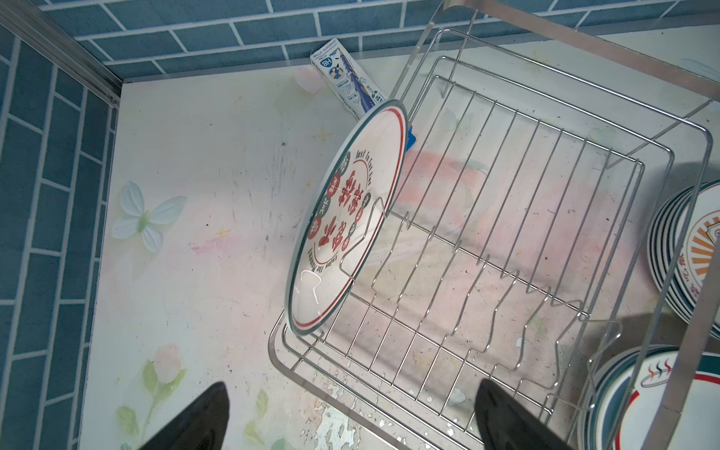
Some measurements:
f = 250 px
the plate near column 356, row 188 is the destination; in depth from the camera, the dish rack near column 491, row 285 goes closer
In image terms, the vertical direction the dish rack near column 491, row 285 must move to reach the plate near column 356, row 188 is up.
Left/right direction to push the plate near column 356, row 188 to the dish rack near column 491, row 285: right.
